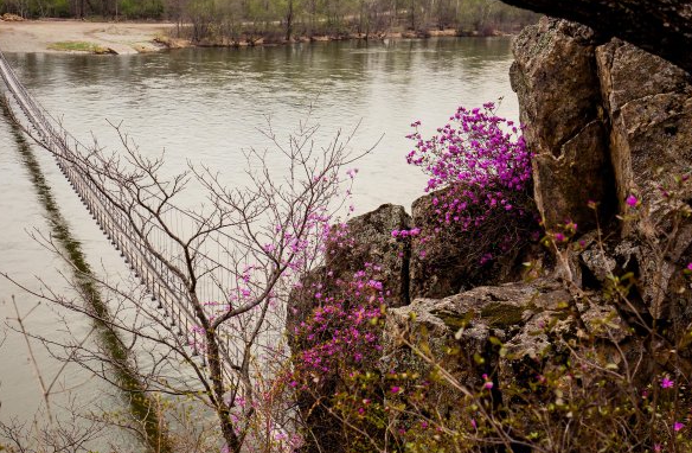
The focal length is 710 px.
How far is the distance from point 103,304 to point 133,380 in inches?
129

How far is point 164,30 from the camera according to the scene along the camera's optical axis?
61360 millimetres

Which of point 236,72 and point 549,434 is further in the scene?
point 236,72

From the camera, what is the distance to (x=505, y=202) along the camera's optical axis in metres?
9.44

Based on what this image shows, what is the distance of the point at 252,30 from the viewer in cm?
6014

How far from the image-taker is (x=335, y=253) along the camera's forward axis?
10.1 metres

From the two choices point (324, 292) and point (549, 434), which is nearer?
point (549, 434)

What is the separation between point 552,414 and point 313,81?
1308 inches

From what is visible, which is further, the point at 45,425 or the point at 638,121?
the point at 45,425

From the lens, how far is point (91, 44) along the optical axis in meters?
50.9

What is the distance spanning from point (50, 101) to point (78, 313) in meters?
20.2

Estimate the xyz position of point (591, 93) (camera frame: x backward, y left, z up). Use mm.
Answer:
(-7826, -2656, 1439)

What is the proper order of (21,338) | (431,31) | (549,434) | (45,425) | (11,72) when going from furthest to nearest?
(431,31) > (11,72) > (21,338) > (45,425) > (549,434)

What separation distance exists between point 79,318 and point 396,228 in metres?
6.56

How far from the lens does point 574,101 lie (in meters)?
7.89

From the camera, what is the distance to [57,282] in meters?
13.9

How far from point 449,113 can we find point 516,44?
19.0m

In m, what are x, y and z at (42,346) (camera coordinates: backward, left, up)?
(-11.82, 5.22, -2.06)

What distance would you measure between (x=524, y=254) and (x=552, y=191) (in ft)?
4.85

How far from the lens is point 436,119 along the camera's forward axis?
26.9m

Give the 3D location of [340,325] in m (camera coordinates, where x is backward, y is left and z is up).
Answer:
(-9.11, 0.07, -1.28)

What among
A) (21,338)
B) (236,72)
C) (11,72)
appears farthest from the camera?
(236,72)

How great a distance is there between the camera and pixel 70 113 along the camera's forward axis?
2789 cm
